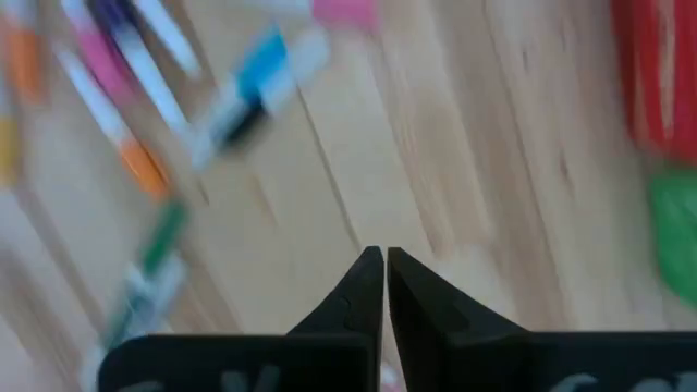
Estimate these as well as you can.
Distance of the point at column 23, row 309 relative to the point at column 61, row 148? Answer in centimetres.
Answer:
about 10.5 cm
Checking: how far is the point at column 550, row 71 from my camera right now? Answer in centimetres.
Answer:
about 22.1 cm
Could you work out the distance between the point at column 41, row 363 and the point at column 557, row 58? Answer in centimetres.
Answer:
about 38.0 cm
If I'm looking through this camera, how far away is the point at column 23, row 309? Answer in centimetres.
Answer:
about 21.7 cm
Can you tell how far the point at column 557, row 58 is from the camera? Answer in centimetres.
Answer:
about 22.0 cm
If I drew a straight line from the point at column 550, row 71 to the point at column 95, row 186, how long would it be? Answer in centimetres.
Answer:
about 28.8 cm
